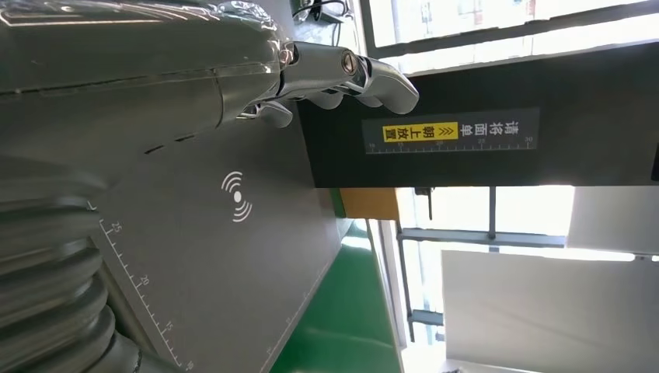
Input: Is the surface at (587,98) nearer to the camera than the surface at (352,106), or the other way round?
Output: The surface at (587,98).
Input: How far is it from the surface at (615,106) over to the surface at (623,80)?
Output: 2.0cm.
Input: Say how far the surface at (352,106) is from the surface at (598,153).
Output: 22.8cm.
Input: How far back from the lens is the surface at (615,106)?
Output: 27.2cm.
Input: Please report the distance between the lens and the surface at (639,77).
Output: 25.9cm.
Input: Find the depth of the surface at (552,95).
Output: 28.5cm.
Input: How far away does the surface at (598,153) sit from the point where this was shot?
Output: 29.0cm.
